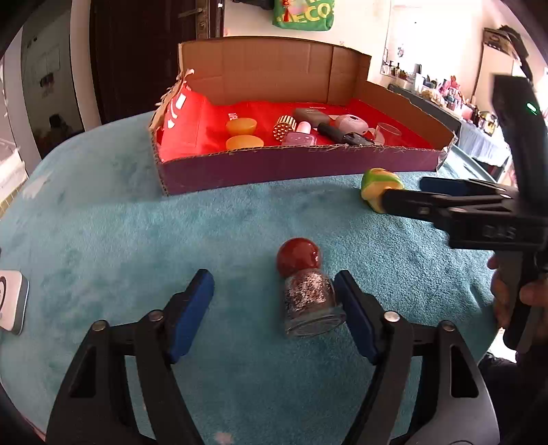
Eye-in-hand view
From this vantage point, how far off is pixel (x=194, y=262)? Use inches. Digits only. 5.0
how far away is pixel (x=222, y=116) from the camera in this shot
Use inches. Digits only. 11.9
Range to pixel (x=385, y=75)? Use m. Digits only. 1.070
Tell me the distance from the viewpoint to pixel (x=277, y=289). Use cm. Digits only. 11.7
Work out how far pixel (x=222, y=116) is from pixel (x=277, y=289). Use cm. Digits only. 28.7
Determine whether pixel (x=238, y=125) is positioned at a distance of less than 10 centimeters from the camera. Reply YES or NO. NO.
